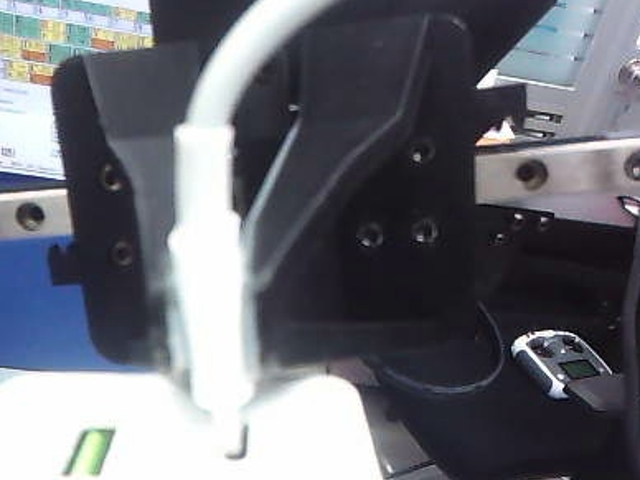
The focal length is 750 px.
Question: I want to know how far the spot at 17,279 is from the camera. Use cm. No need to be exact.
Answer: I'd say 73 cm.

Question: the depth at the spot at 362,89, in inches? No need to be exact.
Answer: Close to 5 in.

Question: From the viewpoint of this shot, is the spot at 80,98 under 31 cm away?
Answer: Yes

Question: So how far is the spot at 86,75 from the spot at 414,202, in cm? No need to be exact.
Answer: They're about 6 cm apart.

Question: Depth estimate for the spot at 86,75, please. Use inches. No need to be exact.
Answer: That's 5 in.

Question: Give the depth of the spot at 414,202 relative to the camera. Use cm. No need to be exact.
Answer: That's 14 cm.

